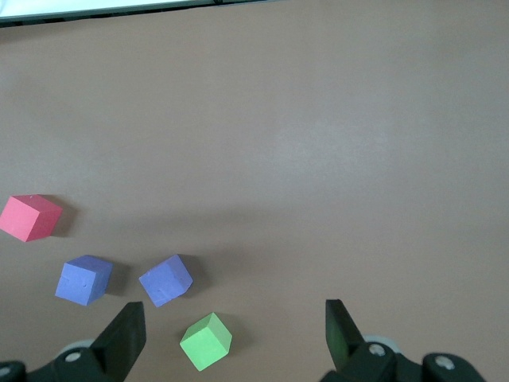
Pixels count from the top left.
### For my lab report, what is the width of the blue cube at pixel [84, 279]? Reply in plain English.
A grasp on the blue cube at pixel [84, 279] requires a jaw opening of about 7.9 centimetres.

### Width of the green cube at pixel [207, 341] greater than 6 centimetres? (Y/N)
Y

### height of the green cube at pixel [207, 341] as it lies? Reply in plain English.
In this pose, the height of the green cube at pixel [207, 341] is 6.1 centimetres.

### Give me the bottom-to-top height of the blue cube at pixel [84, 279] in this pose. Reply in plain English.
In this pose, the height of the blue cube at pixel [84, 279] is 6.2 centimetres.

